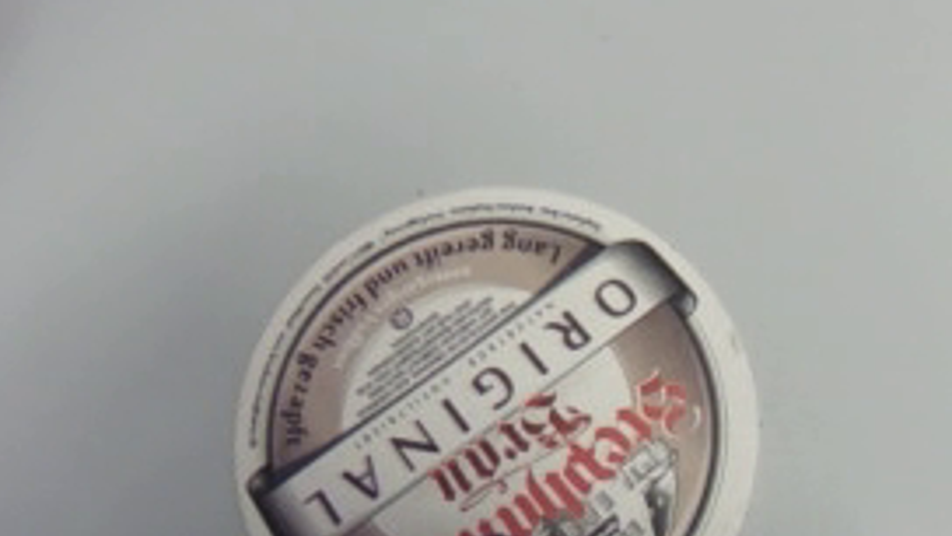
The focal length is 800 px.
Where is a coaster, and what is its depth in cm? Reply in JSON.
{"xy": [495, 404], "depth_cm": 15.0}
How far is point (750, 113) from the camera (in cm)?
16.8
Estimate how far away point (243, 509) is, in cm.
14.7
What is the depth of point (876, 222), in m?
0.154
